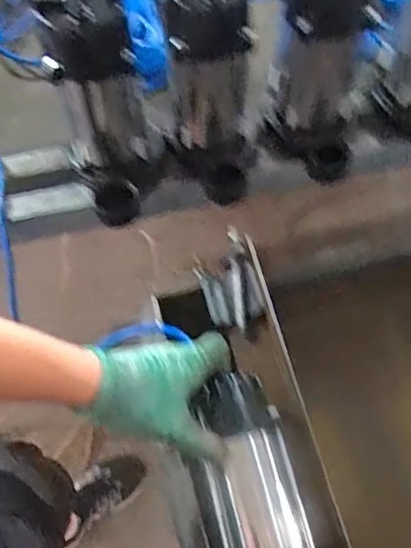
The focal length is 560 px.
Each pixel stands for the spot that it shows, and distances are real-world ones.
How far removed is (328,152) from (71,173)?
1.111ft

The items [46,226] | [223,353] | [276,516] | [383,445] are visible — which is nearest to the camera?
[276,516]

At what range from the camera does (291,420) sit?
611 mm

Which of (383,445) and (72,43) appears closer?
(72,43)

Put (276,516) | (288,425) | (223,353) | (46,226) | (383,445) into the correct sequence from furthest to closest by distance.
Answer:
(383,445), (46,226), (288,425), (223,353), (276,516)

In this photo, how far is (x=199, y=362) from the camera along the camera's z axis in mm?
504

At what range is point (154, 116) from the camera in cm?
75.5

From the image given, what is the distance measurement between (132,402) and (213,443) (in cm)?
8.4

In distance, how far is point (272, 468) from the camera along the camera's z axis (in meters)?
0.500

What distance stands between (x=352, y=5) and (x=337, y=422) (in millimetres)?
578

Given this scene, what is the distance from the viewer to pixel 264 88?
782 mm

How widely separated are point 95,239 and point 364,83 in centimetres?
71.9

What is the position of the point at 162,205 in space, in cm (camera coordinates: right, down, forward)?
(-5.6, -9.0, 74.9)

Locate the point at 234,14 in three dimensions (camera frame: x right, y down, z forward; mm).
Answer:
(29, -262, 577)

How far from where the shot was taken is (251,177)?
2.454 feet

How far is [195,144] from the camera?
733mm

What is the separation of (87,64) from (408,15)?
426mm

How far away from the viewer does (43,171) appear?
2.504ft

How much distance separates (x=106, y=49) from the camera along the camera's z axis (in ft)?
1.836

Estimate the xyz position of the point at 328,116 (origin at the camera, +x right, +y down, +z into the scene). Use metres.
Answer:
(0.154, -0.196, 0.703)

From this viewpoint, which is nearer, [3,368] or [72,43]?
[3,368]

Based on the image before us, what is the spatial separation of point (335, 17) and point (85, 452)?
1113 millimetres

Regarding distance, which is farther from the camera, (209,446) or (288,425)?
(288,425)
